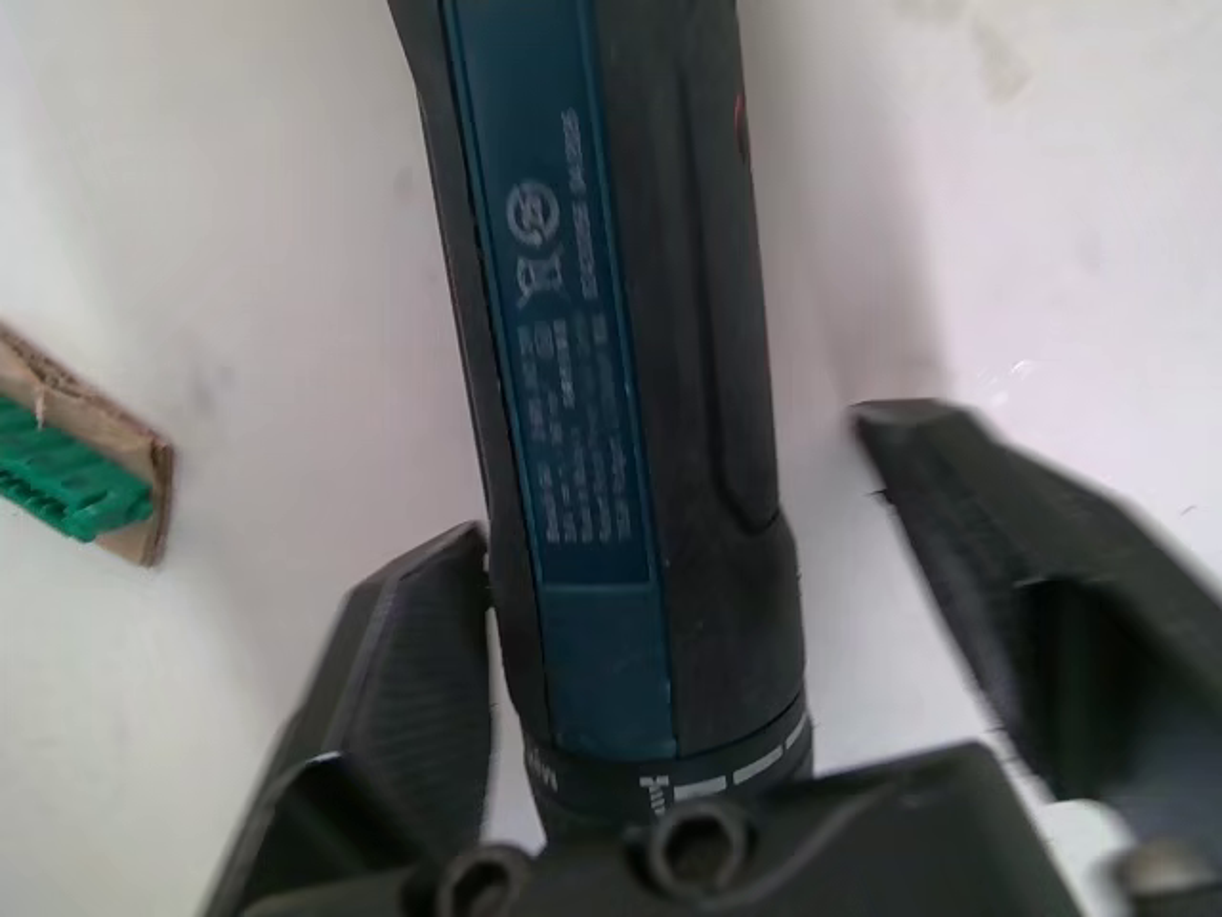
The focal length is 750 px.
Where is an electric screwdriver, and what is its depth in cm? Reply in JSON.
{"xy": [587, 119], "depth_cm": 6.9}
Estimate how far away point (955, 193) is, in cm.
9.2
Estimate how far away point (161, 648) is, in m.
0.130
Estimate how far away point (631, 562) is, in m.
0.079
